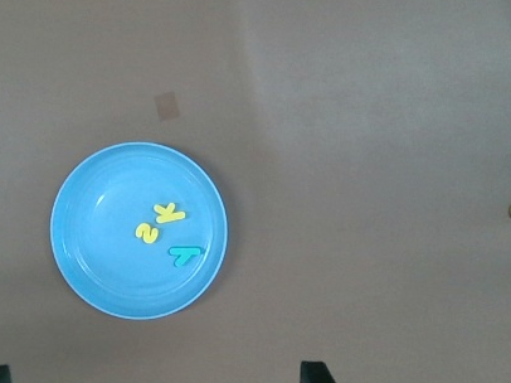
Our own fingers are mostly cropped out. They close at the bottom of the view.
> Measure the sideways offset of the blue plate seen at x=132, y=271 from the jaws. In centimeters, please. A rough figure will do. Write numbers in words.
Left six centimetres.
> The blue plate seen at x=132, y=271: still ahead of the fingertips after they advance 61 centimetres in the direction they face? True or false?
False.
